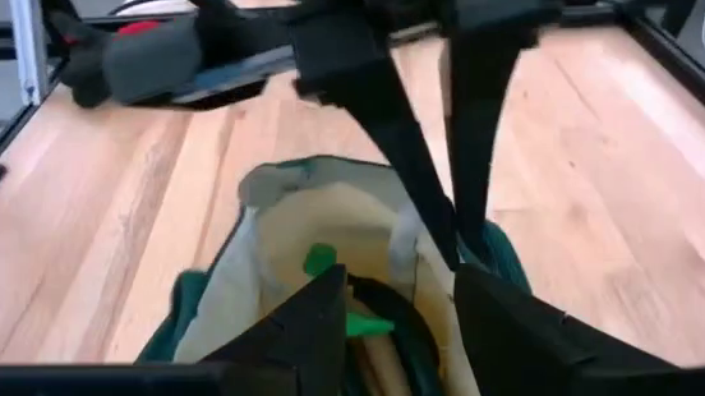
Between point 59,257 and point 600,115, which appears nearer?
point 59,257

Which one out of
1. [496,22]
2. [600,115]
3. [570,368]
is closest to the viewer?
[570,368]

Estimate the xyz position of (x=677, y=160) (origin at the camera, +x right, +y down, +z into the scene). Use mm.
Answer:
(296, -34, 368)

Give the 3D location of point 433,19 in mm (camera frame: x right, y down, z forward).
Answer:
(25, -55, 128)

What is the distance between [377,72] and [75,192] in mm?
368

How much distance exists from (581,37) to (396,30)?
51.8cm

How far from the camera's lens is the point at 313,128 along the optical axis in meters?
0.42

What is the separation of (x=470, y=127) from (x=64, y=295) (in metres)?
0.32

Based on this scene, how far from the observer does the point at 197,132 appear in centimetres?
42.8

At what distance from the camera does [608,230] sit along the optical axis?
0.32m

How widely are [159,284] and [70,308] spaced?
0.06m

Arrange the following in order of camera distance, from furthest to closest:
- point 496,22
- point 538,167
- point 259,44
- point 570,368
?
point 538,167 > point 259,44 > point 496,22 > point 570,368

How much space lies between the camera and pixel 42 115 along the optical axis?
46.2cm

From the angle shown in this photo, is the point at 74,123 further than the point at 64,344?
Yes

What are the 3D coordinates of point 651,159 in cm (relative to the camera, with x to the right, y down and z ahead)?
(27.4, -3.6, 37.1)

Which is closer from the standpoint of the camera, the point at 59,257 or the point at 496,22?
the point at 496,22

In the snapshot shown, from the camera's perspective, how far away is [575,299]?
280 mm

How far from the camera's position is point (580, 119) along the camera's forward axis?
0.41 m

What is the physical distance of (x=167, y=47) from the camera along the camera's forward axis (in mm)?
121

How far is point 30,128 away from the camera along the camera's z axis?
1.462 feet

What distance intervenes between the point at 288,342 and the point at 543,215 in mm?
316

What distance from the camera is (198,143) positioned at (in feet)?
1.37

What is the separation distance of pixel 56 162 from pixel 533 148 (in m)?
0.46
